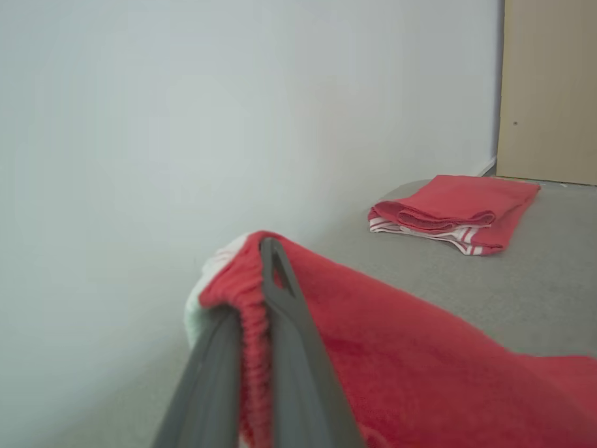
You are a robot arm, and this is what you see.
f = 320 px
Tell me if the spot at <207, 152> is farther away than the spot at <304, 87>. Format: JSON
Answer: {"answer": false}
how far between the spot at <317, 153> and the spot at <207, 152>
(Unit: centimeters) Format: JSON
Answer: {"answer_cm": 25.7}
What's the distance to the spot at <577, 220> from the camera position, in centimeters? Format: JSON
Answer: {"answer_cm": 46.1}
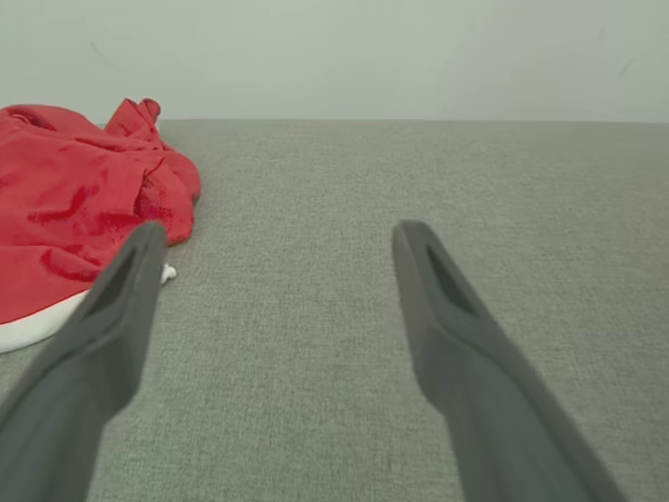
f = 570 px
Tell me if the spot at <668, 166> is farther away than the spot at <478, 339>. Format: JSON
Answer: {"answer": true}
how far between the spot at <668, 166> and the spot at <478, 339>
(Unit: centimeters) Format: JSON
Answer: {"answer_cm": 37.3}
What's the distance to the spot at <654, 90> from the camera position, in centimeters? Format: JSON
Answer: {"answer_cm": 63.7}
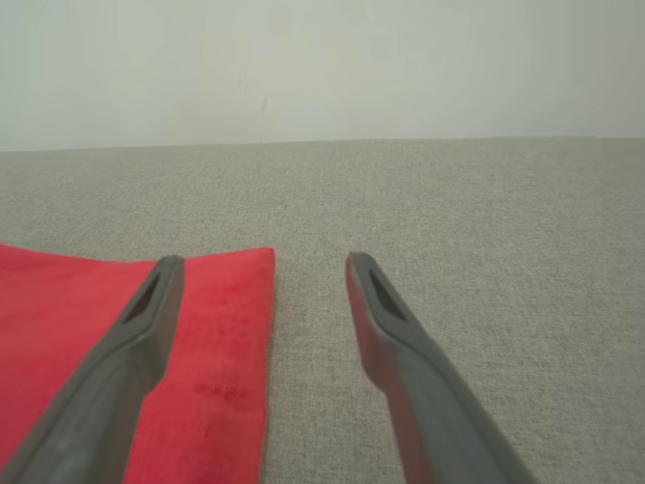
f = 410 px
Tell me if the spot at <432, 66> is farther away than the spot at <337, 283>. Format: JSON
Answer: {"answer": true}
how far between the spot at <79, 132> and the spot at <432, 66>
(Unit: centimeters) Format: JSON
Answer: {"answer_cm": 53.5}
What's the distance to the spot at <561, 418> from the camera position, in centimeters? Format: JSON
Answer: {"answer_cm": 17.7}
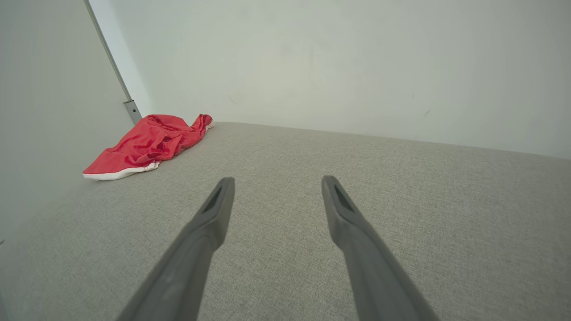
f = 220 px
Tell me if the spot at <277, 34> is farther away than the spot at <467, 257>. Format: JSON
Answer: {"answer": true}
how far between the spot at <467, 257> and the spot at <277, 34>
(Unit: centimeters) Format: JSON
Answer: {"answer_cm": 59.7}
What's the distance to the spot at <499, 172> from the camera position, in centimeters? Format: JSON
Answer: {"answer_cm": 24.6}
